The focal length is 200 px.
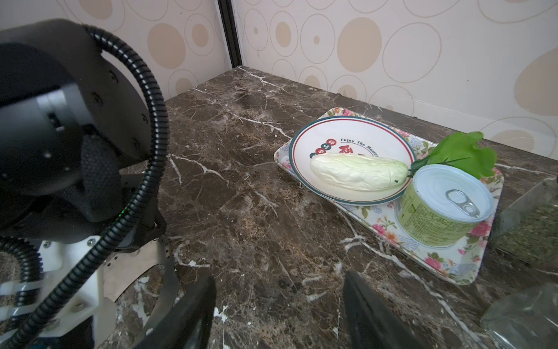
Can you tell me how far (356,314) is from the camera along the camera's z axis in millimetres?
78

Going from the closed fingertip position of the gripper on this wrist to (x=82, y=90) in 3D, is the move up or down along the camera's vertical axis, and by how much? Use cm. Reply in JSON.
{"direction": "up", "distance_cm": 8.4}

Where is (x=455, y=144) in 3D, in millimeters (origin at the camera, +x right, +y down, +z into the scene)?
(206, -30, 227)

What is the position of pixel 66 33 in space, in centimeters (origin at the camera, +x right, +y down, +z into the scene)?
(-9.2, -5.6, 8.4)

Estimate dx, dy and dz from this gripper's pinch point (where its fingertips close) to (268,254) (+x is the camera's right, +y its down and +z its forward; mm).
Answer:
(-12, 49, 158)

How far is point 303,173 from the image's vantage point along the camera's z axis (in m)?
0.309

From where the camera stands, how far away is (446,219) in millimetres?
202

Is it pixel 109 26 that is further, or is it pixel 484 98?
pixel 109 26

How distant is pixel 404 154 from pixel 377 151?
0.041 meters

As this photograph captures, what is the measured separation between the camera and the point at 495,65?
0.336 meters

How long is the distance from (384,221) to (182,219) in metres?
0.291

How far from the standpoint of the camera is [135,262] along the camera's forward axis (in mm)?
257

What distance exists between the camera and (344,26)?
0.453 metres

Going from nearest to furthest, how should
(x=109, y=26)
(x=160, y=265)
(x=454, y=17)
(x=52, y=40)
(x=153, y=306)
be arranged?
(x=52, y=40) → (x=153, y=306) → (x=160, y=265) → (x=454, y=17) → (x=109, y=26)

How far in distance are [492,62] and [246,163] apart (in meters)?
0.459

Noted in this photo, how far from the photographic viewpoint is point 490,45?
1.076 feet

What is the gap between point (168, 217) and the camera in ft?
0.984

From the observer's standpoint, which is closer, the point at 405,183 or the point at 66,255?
the point at 66,255

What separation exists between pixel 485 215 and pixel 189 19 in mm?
761

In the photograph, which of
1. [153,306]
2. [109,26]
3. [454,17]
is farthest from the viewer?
[109,26]

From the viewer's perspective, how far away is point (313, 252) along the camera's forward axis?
249 millimetres

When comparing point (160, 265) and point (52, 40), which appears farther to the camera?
point (160, 265)

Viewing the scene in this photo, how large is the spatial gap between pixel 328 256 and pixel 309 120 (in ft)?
0.945

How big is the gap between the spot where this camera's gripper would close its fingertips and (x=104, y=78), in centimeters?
12.7

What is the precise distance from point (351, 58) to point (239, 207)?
433 millimetres

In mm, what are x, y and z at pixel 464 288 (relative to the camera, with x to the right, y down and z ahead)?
(203, 119, 213)

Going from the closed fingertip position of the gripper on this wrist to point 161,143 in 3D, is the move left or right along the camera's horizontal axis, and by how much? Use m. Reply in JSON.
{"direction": "left", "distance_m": 0.064}
